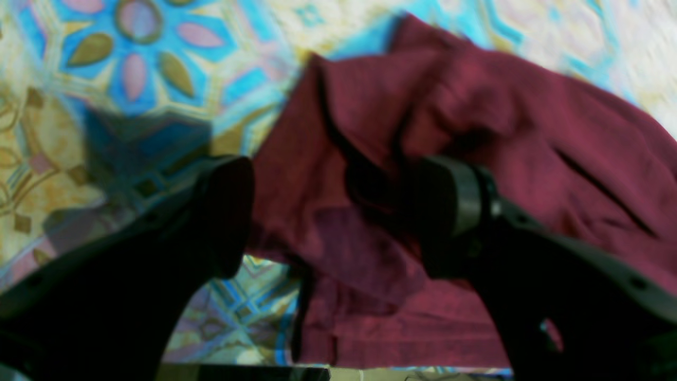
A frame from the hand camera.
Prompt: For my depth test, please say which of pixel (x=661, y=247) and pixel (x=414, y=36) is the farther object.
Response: Pixel (x=661, y=247).

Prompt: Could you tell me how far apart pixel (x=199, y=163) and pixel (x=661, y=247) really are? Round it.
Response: Roughly 25 centimetres.

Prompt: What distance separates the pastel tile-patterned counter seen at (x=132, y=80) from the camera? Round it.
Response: Roughly 11 centimetres.

